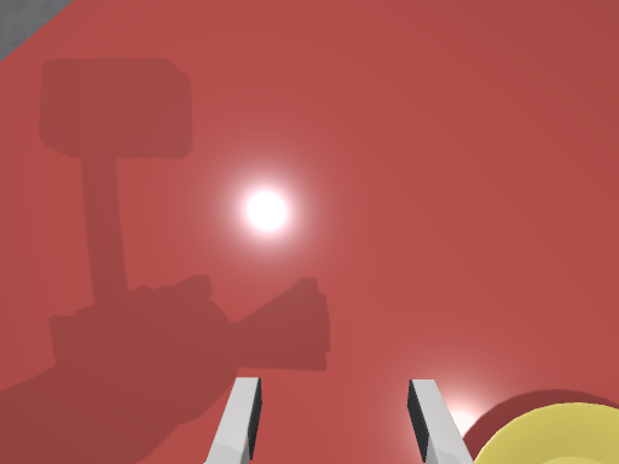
Checking: how far is pixel [466, 140] from my camera right now? Tell me briefly.
Answer: About 32.5cm from the camera.
How far away from the viewer does pixel [105, 381] sit? Answer in a sentence.
Answer: It's roughly 30.9cm from the lens.
Is distance camera to pixel [418, 454] smaller than 18cm?
Answer: no
quick q: pixel [584, 121] farther from cam than pixel [123, 68]?
Answer: no
What's the range from the camera to pixel [584, 173]? Tell me briefly.
Answer: Maybe 30.8cm.
How far is pixel [272, 376] from where the picture was taken? Tell me briefly.
Answer: Estimated at 29.7cm.
